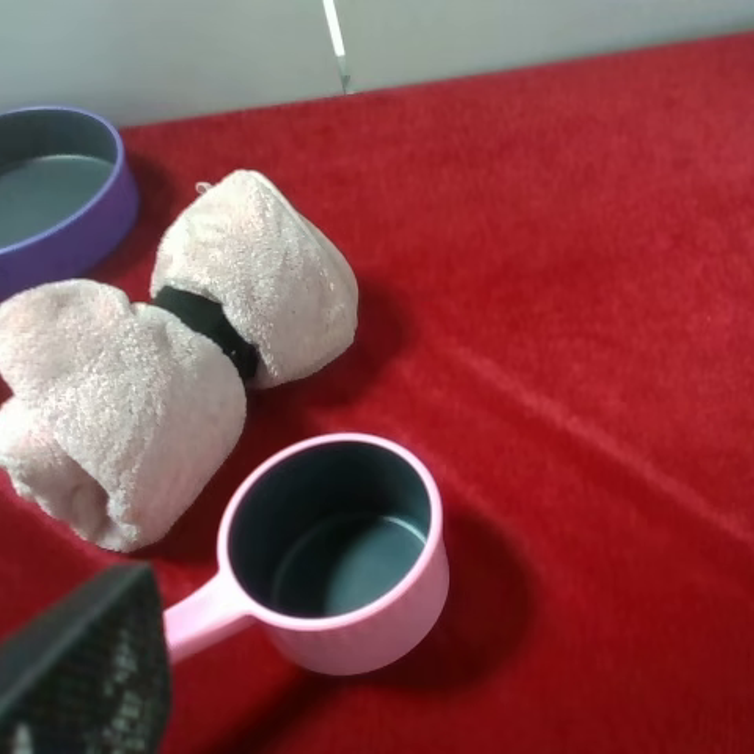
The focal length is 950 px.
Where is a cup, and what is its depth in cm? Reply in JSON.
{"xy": [330, 545], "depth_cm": 41.9}
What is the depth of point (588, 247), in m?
0.536
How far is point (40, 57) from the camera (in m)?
0.610
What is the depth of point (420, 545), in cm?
41.3
